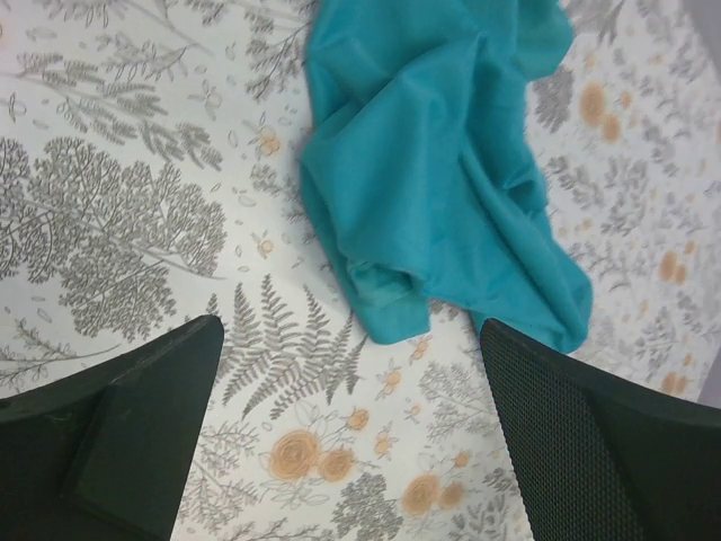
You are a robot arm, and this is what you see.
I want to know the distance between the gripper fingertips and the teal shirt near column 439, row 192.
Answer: 19.1 centimeters.
